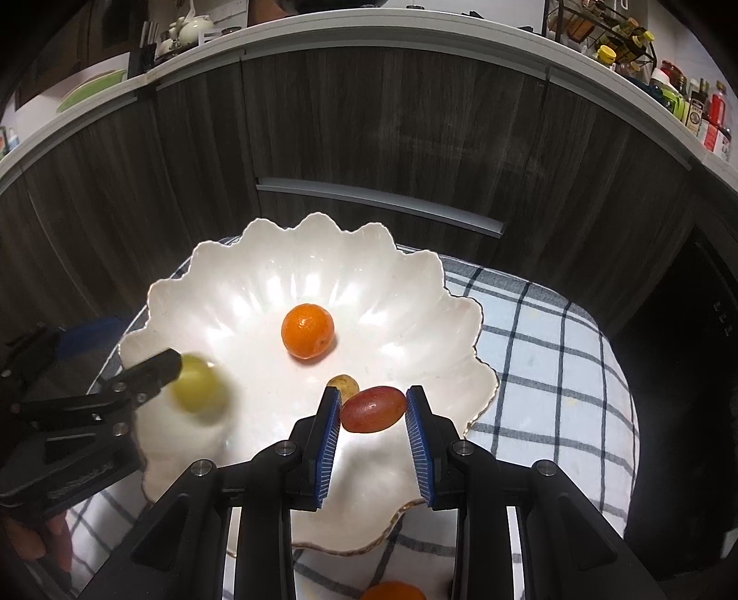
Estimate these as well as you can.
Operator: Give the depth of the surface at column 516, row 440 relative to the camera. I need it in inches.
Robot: Looks like 7.9 in.
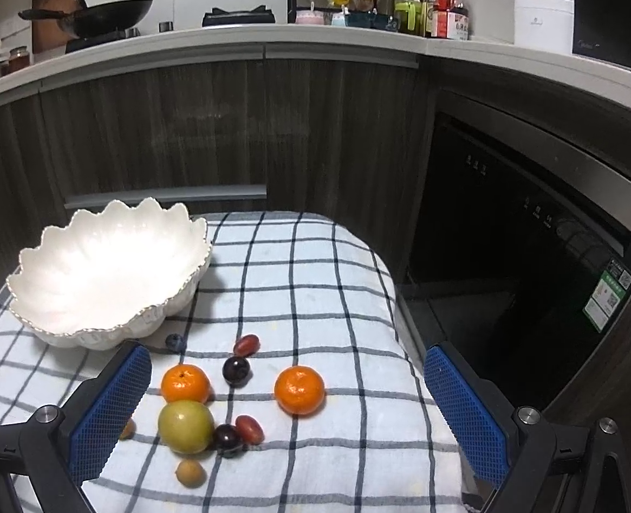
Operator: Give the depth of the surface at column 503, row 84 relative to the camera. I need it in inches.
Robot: Looks like 17.3 in.
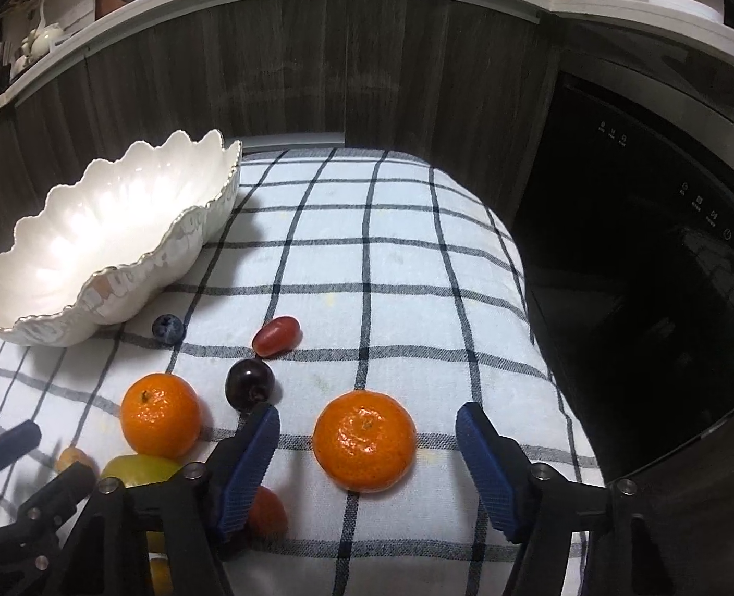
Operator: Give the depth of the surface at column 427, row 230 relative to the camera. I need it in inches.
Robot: Looks like 10.4 in.
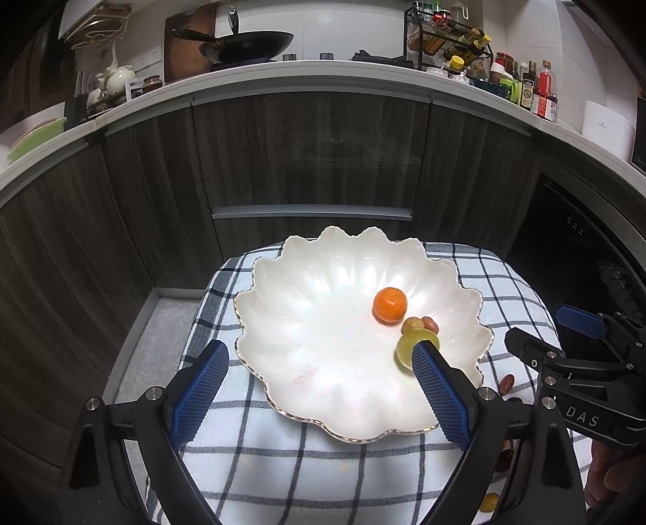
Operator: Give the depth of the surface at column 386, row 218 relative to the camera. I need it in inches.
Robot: Looks like 26.4 in.
